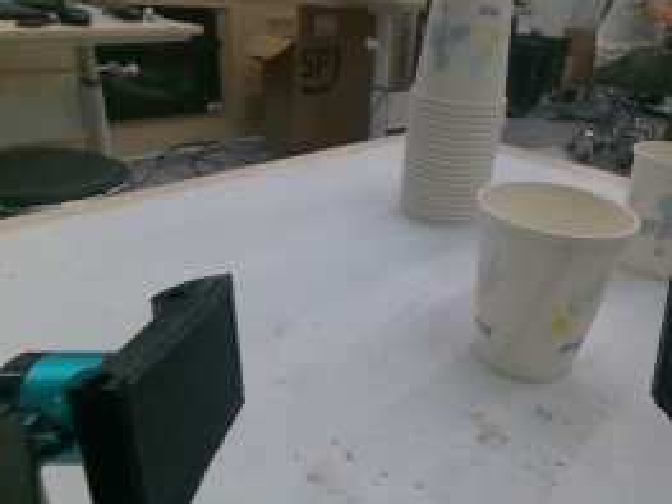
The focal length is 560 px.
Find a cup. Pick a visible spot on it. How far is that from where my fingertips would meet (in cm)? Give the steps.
Where the fingertips would meet: pixel (449, 331), depth: about 11.2 cm
Cup: pixel (542, 259), depth: about 23.0 cm
Ahead = object depth - fingertip depth = 23.0 - 11.2 = 11.8 cm
Right of the fingertips: about 5.0 cm
Down from the fingertips: about -2.3 cm
Distance = sqrt(ahead^2 + right^2 + down^2) = sqrt(11.8^2 + 5.0^2 + (-2.3)^2) = 13.0 cm
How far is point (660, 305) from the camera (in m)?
0.351
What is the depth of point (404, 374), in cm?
26.5
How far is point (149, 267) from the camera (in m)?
0.335
